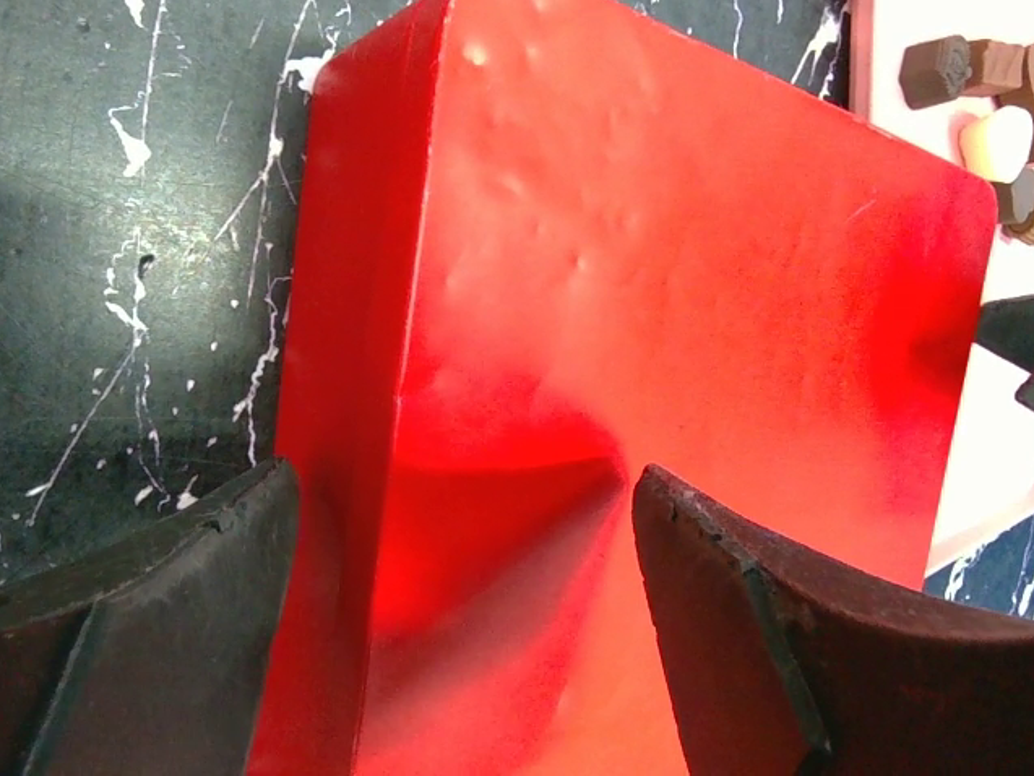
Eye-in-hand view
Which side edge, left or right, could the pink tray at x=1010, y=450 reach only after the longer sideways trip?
left
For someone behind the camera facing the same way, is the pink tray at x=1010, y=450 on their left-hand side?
no
